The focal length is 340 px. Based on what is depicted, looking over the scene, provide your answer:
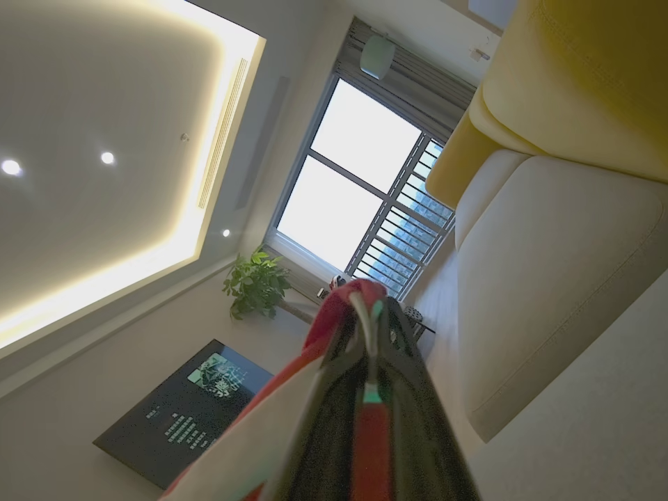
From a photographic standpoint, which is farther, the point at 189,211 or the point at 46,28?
the point at 189,211

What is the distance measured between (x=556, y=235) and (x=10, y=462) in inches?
107.53

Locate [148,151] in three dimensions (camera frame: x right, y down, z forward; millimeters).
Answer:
(-1184, -638, 2325)

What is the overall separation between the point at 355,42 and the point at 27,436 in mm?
3625

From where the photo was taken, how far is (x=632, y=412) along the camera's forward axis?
0.917 feet

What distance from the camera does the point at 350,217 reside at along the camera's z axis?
12.319 ft

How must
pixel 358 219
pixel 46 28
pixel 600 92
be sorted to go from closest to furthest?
pixel 600 92, pixel 46 28, pixel 358 219

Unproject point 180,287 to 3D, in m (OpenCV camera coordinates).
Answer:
(-1.411, 0.339, 3.357)

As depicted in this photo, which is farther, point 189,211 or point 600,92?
point 189,211

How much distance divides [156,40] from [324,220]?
2.27m

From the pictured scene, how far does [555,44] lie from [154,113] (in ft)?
7.75

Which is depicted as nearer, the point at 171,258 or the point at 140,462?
the point at 140,462

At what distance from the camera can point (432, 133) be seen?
298.9cm

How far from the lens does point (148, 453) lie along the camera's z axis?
213.9cm

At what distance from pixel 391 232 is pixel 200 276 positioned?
6.473 feet

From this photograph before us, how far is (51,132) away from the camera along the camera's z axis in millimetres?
1768

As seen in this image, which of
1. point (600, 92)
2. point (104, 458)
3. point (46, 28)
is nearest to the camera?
point (600, 92)

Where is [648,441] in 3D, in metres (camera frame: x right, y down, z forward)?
(0.255, 0.156, 0.250)

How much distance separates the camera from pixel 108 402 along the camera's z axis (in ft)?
7.59

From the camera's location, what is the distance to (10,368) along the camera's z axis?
2.13 metres

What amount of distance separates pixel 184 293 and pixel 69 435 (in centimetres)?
143.9

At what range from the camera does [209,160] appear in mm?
2824

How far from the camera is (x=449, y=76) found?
273.9 centimetres
